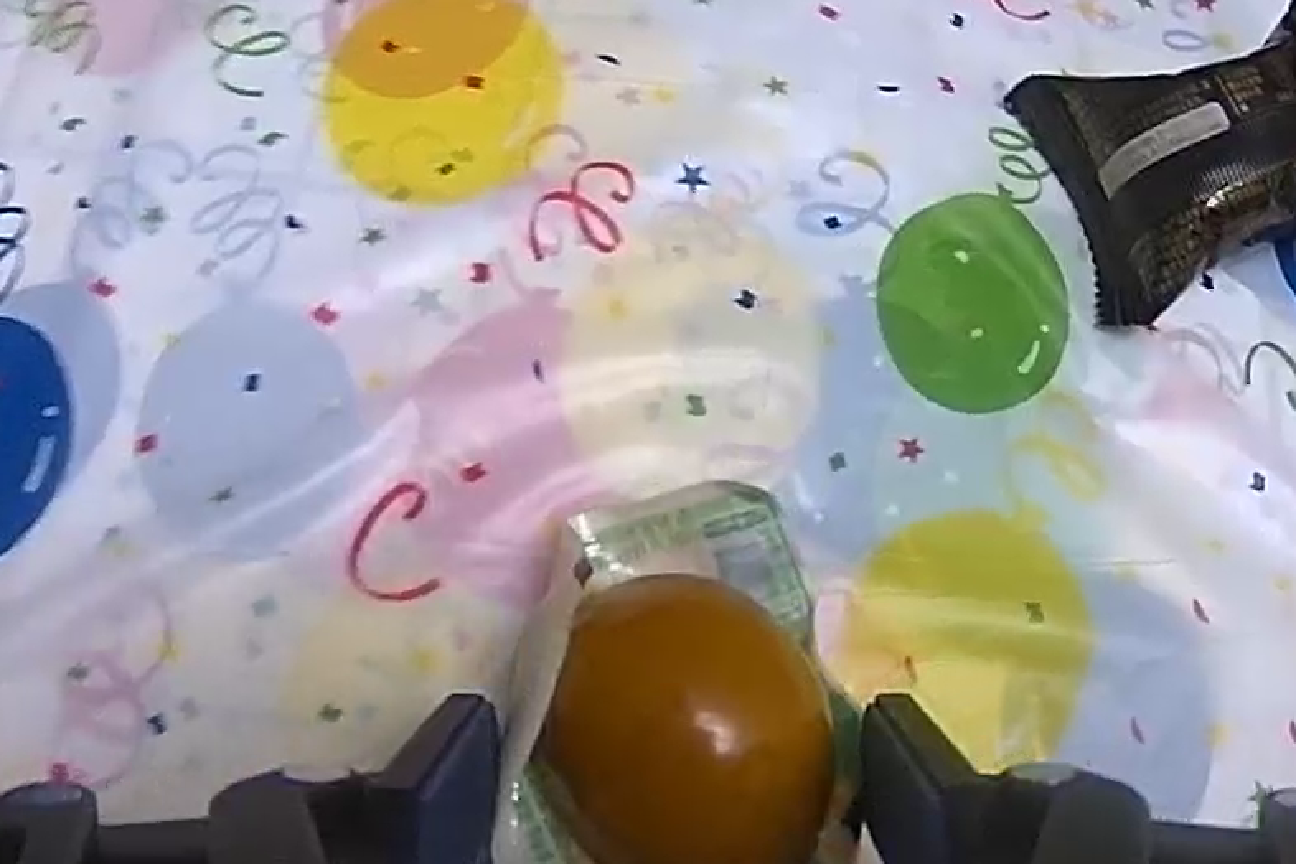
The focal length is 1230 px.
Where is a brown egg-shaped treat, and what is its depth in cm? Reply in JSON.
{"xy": [690, 721], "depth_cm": 14.0}
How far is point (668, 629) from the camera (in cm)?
14.8
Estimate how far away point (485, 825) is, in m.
0.14
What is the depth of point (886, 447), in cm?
20.7
